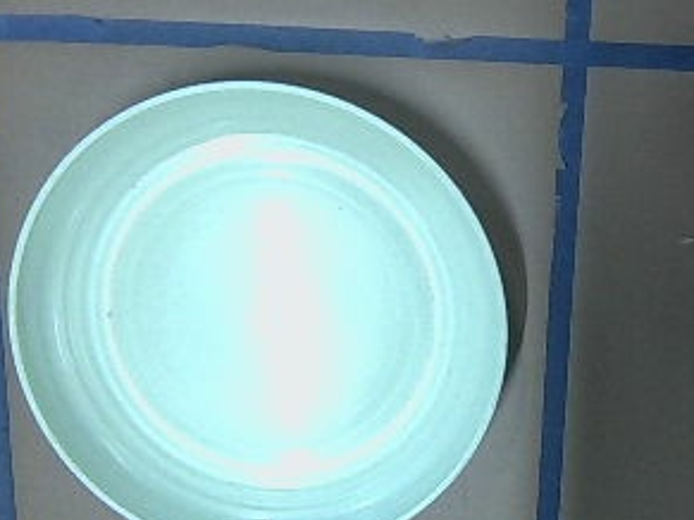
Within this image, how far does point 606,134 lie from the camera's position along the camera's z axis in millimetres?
435

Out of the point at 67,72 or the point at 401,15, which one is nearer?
the point at 401,15

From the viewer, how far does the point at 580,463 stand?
1.540 ft

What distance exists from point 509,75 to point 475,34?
0.80 inches

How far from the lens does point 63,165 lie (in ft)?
1.49

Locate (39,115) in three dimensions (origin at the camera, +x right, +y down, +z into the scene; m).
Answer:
(-0.121, -0.057, 0.472)

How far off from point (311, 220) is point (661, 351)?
0.506ft

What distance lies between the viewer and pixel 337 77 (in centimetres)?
44.8

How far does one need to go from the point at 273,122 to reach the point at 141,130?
0.165 feet

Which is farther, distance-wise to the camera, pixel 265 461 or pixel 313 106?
pixel 265 461

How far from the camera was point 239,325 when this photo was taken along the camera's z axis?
0.47 m

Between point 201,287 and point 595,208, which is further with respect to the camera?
point 201,287

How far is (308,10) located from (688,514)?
26.4 cm

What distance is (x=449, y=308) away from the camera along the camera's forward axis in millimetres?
451

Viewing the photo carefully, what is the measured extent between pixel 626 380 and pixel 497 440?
2.40 inches

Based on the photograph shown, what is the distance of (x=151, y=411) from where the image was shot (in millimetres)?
487

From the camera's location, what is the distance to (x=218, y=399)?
48.2 centimetres

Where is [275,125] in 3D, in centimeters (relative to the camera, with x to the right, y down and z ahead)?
(-2.7, -5.2, 44.5)

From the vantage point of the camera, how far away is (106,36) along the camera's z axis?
1.510 ft

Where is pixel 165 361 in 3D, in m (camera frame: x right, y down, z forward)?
(-0.074, 0.042, 0.482)

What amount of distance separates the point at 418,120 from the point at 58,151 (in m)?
0.15
